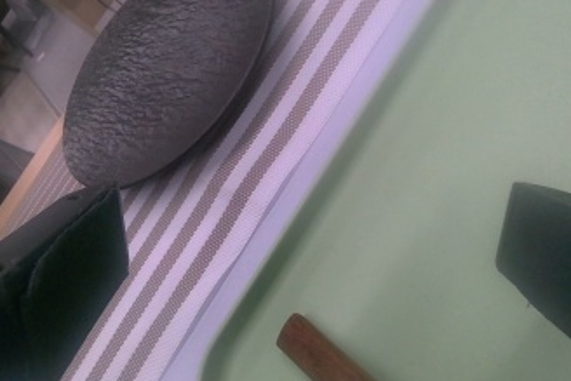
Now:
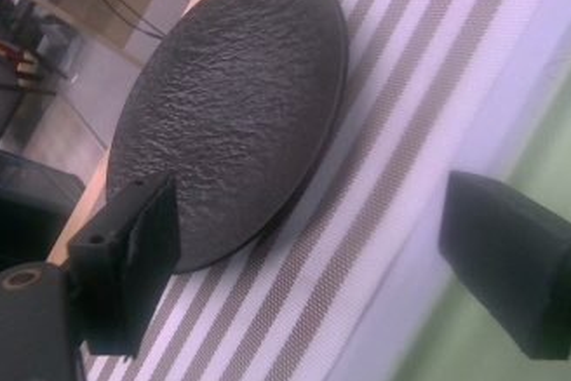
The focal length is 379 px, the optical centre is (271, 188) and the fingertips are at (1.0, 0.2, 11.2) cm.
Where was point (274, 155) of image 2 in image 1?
[211, 94]
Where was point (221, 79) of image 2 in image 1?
[176, 36]
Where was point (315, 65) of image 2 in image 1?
[250, 21]
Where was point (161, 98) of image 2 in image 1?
[120, 52]
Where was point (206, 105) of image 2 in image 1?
[160, 58]
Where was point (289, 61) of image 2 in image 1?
[232, 20]
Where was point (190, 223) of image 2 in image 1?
[137, 152]
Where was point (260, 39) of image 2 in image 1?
[210, 2]
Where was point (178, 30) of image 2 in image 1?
out of view
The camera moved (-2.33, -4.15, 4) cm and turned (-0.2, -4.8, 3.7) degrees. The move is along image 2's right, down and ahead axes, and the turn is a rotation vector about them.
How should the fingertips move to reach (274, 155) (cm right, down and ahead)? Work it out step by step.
Match in image 1: (211, 94)
Lens distortion: small
Corrected for the turn = (211, 94) rotated by (0.2, 4.8, -3.7) degrees = (237, 97)
Parallax in y = 97 - 155 = -58 px
Pixels from centre = 97 - 188 = -91 px
Depth = (focal length * move down - pixels from centre * move ahead) / parallax = (379 * (-4.15) - (-91) * 4) / (-58) = (-1572.85 - (-364)) / (-58) = -1208.85 / (-58) = 20.8 cm
Right of the camera = (x - centre x) * depth / focal length = (274 - 271) * 20.8 / 379 = 0.2 cm
Down from the camera = (y - centre y) * depth / focal length = (155 - 188) * 20.8 / 379 = -1.8 cm
From the fingertips = (right, down, depth) - fingertips = (0.2, -1.8, 20.8) - (1.0, 0.2, 11.2) = (-0.8, -2.0, 9.6) cm
Between the fingers? no
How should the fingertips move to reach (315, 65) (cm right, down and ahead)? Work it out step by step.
Match in image 1: (250, 21)
Lens distortion: small
Corrected for the turn = (250, 21) rotated by (0.2, 4.8, -3.7) degrees = (271, 20)
Parallax in y = 20 - 65 = -45 px
Pixels from centre = 20 - 188 = -168 px
Depth = (focal length * move down - pixels from centre * move ahead) / parallax = (379 * (-4.15) - (-168) * 4) / (-45) = (-1572.85 - (-672)) / (-45) = -900.85 / (-45) = 20.0 cm
Right of the camera = (x - centre x) * depth / focal length = (315 - 271) * 20.0 / 379 = 2.3 cm
Down from the camera = (y - centre y) * depth / focal length = (65 - 188) * 20.0 / 379 = -6.5 cm
From the fingertips = (right, down, depth) - fingertips = (2.3, -6.5, 20.0) - (1.0, 0.2, 11.2) = (1.3, -6.7, 8.8) cm
Between the fingers? no
